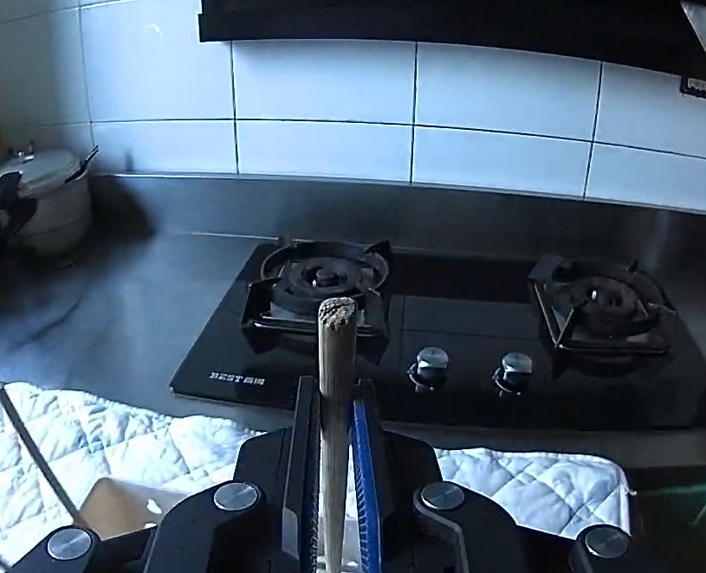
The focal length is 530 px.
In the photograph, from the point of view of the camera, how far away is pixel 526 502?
463 millimetres

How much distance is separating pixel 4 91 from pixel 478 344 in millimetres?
1112

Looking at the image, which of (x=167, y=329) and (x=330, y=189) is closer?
(x=167, y=329)

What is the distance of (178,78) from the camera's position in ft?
3.002

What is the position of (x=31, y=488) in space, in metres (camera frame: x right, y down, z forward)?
(-0.325, 0.212, 0.447)

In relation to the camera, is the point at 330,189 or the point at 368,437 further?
the point at 330,189

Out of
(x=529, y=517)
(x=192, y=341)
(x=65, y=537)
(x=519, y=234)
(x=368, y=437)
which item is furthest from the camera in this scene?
(x=519, y=234)

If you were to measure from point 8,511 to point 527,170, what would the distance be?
3.068ft

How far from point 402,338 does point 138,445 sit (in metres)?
0.382

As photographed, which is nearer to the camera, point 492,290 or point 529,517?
point 529,517

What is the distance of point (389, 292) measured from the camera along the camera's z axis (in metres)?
0.849

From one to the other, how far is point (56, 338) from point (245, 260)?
361mm

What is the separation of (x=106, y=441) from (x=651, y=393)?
0.672 meters

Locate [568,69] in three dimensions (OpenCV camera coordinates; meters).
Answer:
(0.377, -0.369, 0.815)

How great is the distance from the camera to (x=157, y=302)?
0.811 metres

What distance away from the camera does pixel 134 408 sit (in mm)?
569

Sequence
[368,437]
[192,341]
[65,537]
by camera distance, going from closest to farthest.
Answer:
[65,537] < [368,437] < [192,341]

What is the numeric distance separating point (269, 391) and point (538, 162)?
621mm

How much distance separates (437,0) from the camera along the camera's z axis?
73.6 cm

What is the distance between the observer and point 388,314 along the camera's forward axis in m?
0.734

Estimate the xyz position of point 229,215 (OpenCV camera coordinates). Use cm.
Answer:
(-24.0, -13.8, 101.1)

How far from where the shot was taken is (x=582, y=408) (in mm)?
613

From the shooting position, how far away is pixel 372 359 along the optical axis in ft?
2.300
